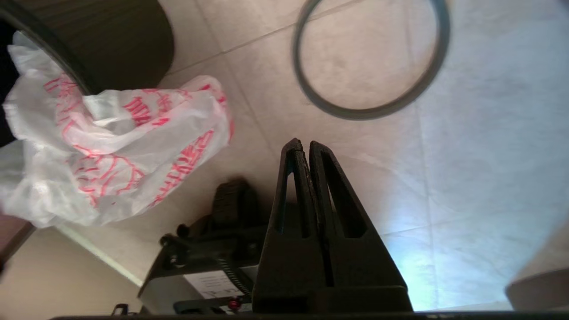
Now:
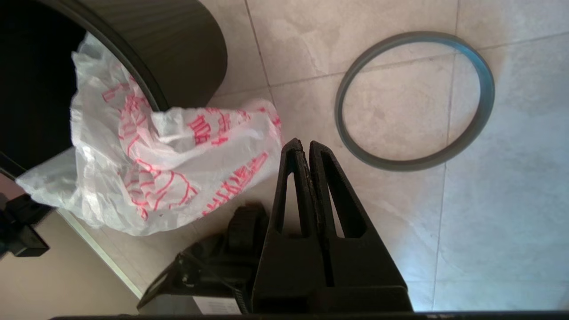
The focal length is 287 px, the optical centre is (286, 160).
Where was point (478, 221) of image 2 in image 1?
[460, 157]
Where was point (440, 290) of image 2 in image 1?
[436, 234]
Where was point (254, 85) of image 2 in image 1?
[206, 54]
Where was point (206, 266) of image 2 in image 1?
[193, 244]
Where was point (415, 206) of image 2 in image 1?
[395, 153]
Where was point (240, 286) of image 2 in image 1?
[227, 257]
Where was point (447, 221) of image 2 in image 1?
[430, 162]
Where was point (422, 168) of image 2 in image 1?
[393, 112]
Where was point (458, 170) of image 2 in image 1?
[430, 108]
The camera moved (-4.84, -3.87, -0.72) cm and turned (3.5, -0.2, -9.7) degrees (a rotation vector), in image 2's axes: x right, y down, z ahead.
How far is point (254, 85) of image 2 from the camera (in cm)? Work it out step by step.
Same point in image 1: (206, 54)
Lens distortion: small
With the camera's turn undone = (206, 54) rotated by (-3.5, 0.2, 9.7) degrees = (226, 62)
Disparity in x = 226 - 254 = -28 px
Pixels from centre = 226 - 286 = -60 px
Depth = (focal length * move right - pixels from centre * move ahead) / disparity = (287 * (-4.84) - (-60) * (-0.72)) / (-28) = (-1389.08 - 43.2) / (-28) = -1432.28 / (-28) = 51.2 cm
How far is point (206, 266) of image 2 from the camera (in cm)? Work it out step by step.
Same point in image 1: (193, 244)
Lens distortion: small
With the camera's turn undone = (193, 244) rotated by (-3.5, 0.2, 9.7) degrees = (178, 246)
Disparity in x = 178 - 206 = -28 px
Pixels from centre = 178 - 286 = -108 px
Depth = (focal length * move right - pixels from centre * move ahead) / disparity = (287 * (-4.84) - (-108) * (-0.72)) / (-28) = (-1389.08 - 77.76) / (-28) = -1466.84 / (-28) = 52.4 cm
